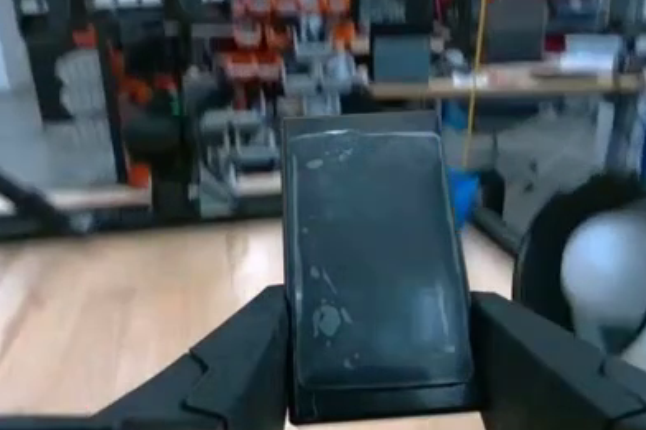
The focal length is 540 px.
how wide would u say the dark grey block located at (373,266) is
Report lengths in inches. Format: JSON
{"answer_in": 1.3}

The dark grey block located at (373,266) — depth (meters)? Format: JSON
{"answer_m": 0.098}

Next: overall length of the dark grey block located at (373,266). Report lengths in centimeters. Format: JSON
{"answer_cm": 5.8}

